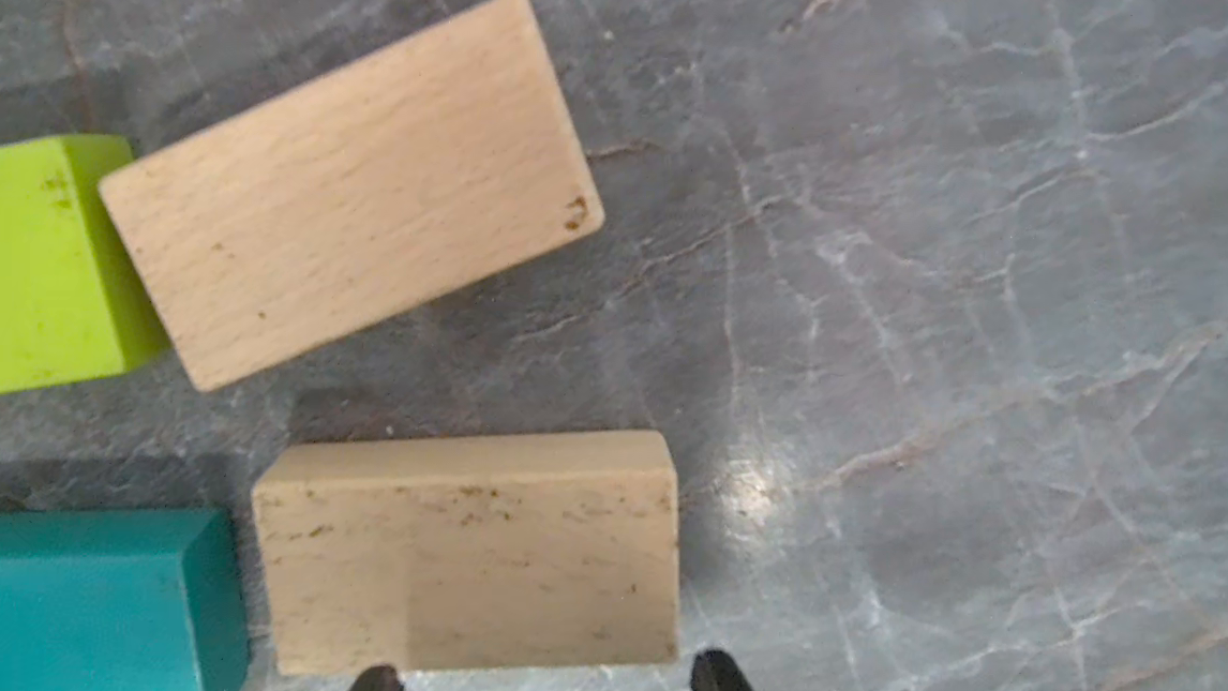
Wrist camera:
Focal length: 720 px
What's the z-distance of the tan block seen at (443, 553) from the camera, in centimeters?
Depth: 10.3cm.
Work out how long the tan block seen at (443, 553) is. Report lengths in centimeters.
My estimate is 6.0cm.
